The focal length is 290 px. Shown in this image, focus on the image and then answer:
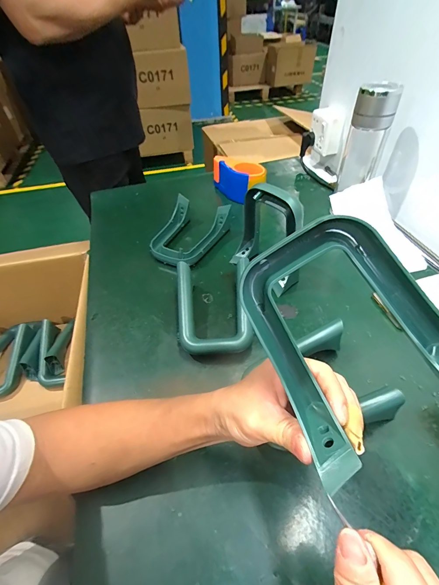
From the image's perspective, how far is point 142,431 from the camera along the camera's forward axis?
10.92 inches

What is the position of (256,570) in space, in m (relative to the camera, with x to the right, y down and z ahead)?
(0.035, 0.260, 0.268)

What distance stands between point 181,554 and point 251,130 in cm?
123.7

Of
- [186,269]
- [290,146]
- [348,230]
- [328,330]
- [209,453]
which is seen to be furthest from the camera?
[290,146]

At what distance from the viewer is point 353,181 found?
0.591 meters

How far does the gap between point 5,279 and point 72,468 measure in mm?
471

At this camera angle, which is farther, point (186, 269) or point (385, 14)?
point (385, 14)

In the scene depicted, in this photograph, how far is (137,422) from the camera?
28.0cm

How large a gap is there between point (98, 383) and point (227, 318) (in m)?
0.214

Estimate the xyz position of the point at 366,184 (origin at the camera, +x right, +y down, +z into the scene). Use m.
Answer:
(0.290, -0.214, 0.565)

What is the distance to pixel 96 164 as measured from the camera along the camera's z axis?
34.40 inches

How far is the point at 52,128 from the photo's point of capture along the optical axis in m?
0.754

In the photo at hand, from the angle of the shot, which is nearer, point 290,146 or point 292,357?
point 292,357

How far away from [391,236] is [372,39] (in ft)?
1.389

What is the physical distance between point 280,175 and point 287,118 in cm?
52.4

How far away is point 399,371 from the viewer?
387 millimetres

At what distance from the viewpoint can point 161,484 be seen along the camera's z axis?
317mm

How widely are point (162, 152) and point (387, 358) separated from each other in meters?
2.508

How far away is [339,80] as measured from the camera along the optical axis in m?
0.707

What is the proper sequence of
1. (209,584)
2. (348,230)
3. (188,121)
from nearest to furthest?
(348,230) < (209,584) < (188,121)

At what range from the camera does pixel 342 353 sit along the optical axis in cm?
41.0

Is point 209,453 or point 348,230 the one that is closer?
point 348,230

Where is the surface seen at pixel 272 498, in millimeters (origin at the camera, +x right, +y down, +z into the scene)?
(56, 219, 305)
